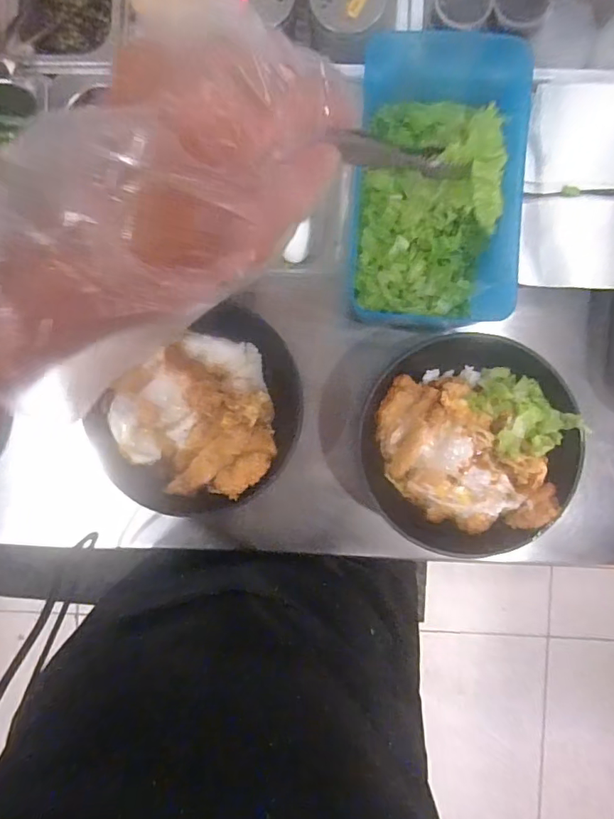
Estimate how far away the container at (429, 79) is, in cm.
41.7
